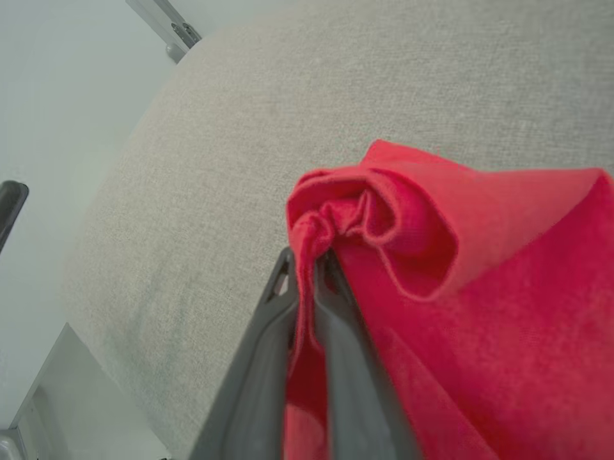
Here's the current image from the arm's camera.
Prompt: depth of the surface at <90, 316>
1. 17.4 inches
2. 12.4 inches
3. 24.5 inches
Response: 2

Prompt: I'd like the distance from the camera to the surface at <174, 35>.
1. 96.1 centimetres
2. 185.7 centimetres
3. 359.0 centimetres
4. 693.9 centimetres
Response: 1

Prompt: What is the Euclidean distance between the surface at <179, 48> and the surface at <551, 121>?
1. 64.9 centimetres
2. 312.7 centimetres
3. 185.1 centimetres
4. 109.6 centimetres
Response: 4

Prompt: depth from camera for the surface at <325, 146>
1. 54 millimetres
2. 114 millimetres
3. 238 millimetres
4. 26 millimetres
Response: 3

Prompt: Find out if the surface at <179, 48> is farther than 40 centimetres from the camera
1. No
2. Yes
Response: 2

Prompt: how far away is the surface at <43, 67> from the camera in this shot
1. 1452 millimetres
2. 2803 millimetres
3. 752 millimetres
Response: 3

